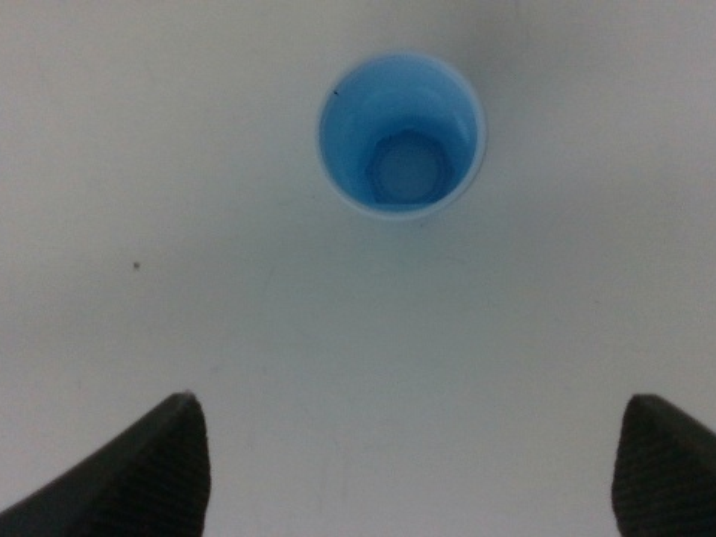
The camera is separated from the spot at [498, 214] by 35 cm.
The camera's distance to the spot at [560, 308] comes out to 34 cm.
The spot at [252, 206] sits 36 cm from the camera.
